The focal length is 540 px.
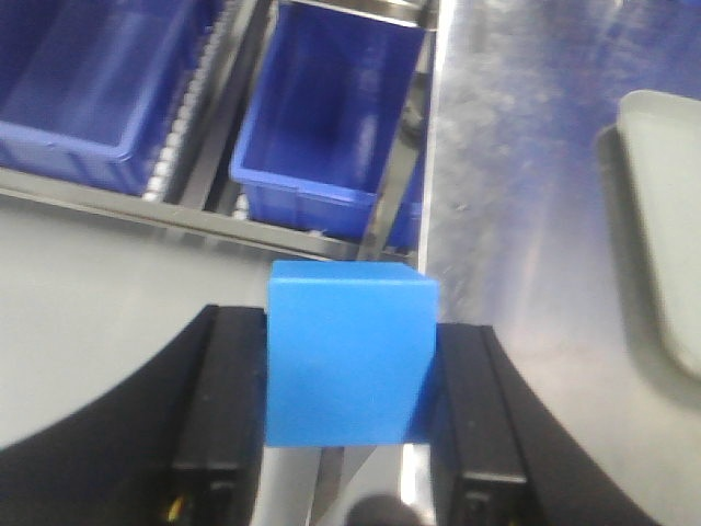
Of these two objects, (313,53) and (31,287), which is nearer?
(31,287)

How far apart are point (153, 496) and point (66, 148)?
0.940 metres

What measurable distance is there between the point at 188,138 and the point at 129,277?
327 mm

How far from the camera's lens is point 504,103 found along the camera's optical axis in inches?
16.76

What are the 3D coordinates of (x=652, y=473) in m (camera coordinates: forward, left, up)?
(0.271, -0.154, -0.118)

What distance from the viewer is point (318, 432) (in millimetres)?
110

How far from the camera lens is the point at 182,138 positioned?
1.144 m

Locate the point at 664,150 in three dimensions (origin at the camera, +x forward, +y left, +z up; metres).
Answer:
(0.408, -0.240, 0.064)

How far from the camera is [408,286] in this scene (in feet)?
0.351

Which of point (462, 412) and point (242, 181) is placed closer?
point (462, 412)

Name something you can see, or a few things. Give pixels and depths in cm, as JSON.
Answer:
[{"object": "tabletop", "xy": [515, 163], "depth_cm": 38.7}, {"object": "blue block", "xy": [347, 346], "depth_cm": 10.5}]

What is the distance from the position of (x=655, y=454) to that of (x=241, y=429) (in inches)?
10.85

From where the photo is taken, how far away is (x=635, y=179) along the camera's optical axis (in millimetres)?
378

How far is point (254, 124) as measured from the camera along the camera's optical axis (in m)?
0.937

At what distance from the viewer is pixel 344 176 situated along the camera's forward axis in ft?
3.601

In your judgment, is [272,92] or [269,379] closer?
[269,379]

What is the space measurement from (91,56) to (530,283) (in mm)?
1167

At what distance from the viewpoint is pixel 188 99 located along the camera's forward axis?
47.49 inches
